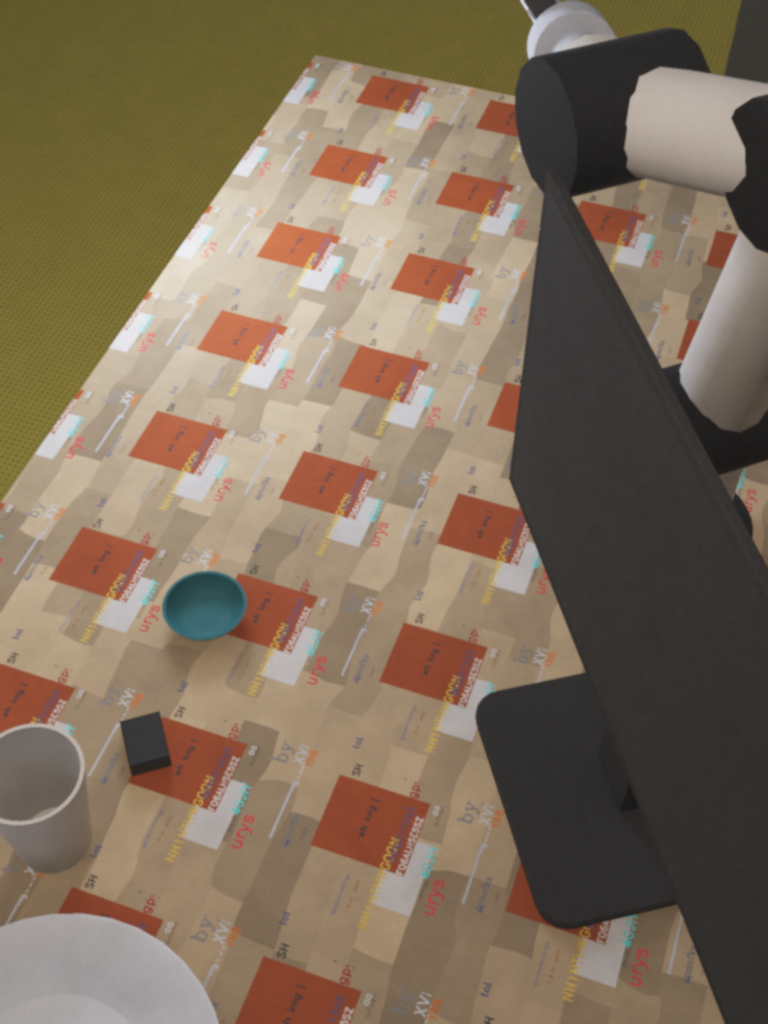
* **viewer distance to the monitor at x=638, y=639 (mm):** 939
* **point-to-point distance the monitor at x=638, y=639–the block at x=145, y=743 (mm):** 440
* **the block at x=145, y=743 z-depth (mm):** 1126
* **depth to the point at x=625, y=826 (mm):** 1089
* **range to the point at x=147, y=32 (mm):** 3153
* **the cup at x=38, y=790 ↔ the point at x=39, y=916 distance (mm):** 105
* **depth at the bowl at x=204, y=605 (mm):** 1234
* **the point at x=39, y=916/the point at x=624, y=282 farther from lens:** point at x=624, y=282
